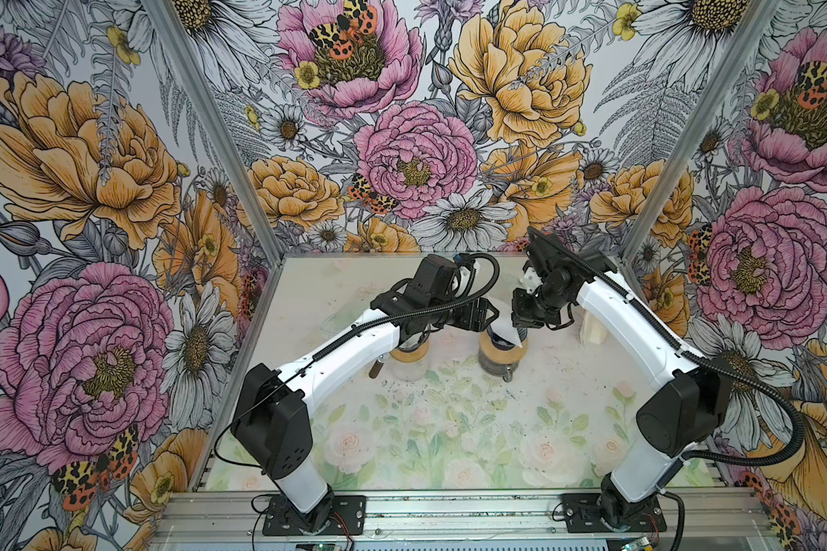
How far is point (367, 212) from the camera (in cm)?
114.7
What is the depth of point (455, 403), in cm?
91.0
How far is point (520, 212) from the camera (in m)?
1.15
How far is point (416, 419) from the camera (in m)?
0.89
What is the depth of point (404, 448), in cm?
84.3
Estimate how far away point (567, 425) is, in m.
0.88
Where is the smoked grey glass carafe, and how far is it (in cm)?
(494, 368), 94.0 cm
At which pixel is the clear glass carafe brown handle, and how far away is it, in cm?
(406, 371), 96.0 cm
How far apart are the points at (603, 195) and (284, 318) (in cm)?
100.9
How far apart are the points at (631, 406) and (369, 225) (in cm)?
90.2
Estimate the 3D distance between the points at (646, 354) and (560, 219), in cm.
75.7
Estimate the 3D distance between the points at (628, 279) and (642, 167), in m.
0.36
